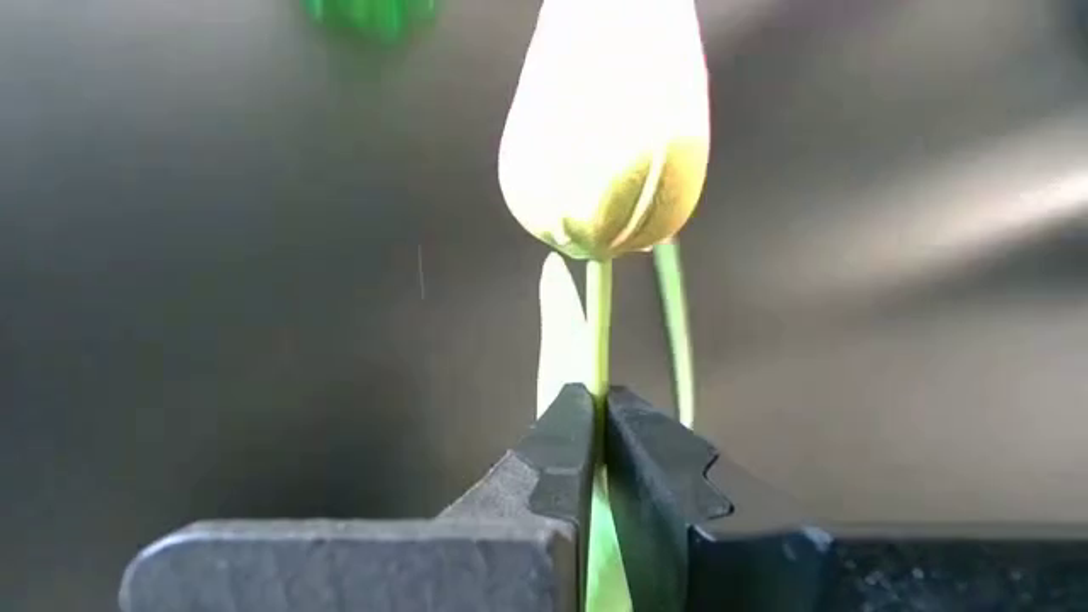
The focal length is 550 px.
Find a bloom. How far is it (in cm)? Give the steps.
Pixel: (606, 135)
Edge pixels: (505, 130), (708, 130)
Size in the image = 708 − 505 = 203 px
True size ≈ 3.4 cm
Depth = focal length × true size / size in the image = 550 × 3.4 / 203 = 9.2 cm
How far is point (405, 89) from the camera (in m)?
0.211
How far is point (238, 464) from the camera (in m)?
0.165
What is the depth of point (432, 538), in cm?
3.4
